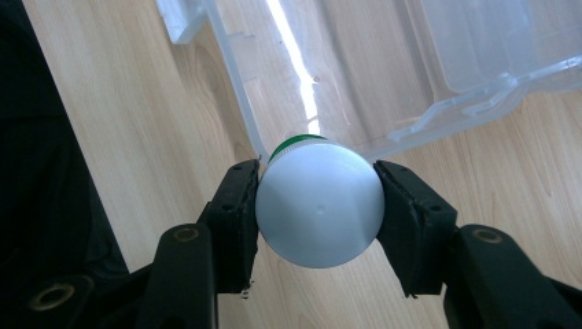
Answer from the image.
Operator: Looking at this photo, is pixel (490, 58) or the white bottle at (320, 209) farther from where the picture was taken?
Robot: pixel (490, 58)
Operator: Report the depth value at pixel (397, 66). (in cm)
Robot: 29.2 cm
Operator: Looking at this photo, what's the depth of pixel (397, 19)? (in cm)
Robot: 29.1 cm
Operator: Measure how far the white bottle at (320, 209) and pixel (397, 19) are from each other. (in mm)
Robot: 273 mm
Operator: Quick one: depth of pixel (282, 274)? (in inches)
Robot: 11.2 in
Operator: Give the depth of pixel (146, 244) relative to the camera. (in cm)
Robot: 27.4 cm
